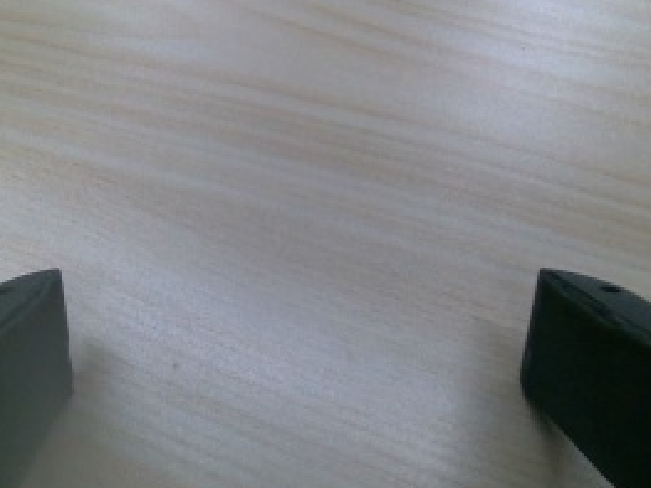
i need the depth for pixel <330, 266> 0.120 meters
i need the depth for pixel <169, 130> 0.134 meters
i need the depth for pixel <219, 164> 0.130 meters
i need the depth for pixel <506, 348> 0.116 meters
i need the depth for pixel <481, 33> 0.164 meters
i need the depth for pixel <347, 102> 0.145 meters
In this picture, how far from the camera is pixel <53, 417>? 0.085 meters
